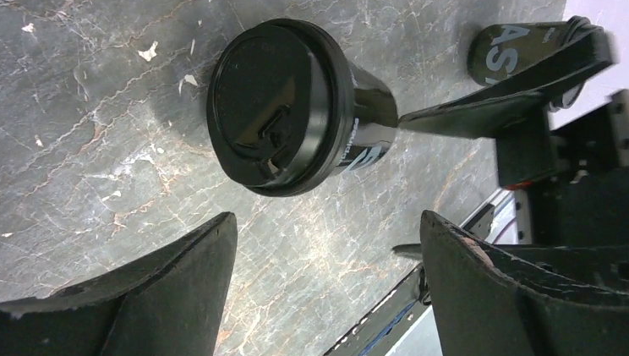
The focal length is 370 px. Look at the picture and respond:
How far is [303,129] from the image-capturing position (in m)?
0.16

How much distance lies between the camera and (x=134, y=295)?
0.07 metres

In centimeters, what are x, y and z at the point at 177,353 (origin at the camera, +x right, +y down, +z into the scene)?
(-3.4, 4.4, 9.4)

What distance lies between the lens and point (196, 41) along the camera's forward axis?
197 millimetres

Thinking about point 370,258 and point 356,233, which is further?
point 370,258

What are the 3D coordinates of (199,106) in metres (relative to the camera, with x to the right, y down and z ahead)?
(-0.065, -0.041, 0.211)

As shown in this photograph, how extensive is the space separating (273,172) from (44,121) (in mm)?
104

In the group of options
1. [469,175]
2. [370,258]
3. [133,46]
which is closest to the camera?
[133,46]

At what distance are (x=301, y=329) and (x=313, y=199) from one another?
144mm

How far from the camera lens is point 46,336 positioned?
0.171 feet

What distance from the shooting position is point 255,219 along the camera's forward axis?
27.1 centimetres

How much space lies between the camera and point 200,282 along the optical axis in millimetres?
109

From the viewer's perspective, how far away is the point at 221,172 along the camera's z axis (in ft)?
0.78

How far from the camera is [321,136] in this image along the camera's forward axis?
6.47 inches

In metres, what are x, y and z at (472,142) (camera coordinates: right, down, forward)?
(0.208, -0.047, 0.472)

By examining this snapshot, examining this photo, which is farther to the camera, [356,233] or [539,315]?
[356,233]

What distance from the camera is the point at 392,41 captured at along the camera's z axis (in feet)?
0.98

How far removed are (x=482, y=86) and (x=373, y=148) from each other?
31.0 cm

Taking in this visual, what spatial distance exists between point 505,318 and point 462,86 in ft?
1.23

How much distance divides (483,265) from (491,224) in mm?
603

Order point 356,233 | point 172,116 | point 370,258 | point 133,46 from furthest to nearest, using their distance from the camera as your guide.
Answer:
point 370,258 > point 356,233 > point 172,116 > point 133,46

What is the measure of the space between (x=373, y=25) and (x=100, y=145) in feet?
0.67

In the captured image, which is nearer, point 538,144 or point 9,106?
point 9,106
